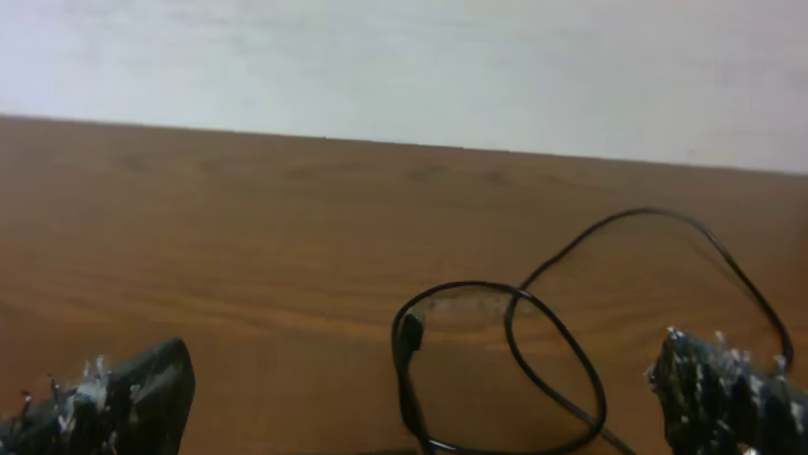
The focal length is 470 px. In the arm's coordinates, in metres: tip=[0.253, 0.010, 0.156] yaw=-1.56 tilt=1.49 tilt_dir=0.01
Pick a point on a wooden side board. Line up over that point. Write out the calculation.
Wooden side board: at (248, 242)
Going straight down, the gripper lands: below the picture
Error right in the picture: about -0.141 m
Error up in the picture: about 0.280 m
Picture right, in the arm's axes = (cos(yaw), sin(yaw)) = (cos(-1.56), sin(-1.56)) = (0.011, -1.000)
Picture up, in the arm's axes = (-sin(yaw), cos(yaw)) = (1.000, 0.011)
Move = error right * picture right + error up * picture up = -0.141 * (0.011, -1.000) + 0.280 * (1.000, 0.011) = (0.278, 0.144) m
Target = tip + move = (0.253, 0.010) + (0.278, 0.144) = (0.531, 0.154) m
Distance to move = sqrt(0.278^2 + 0.144^2) = 0.313 m
Already lined up (within 0.02 m)? 0.313 >= 0.02, so no
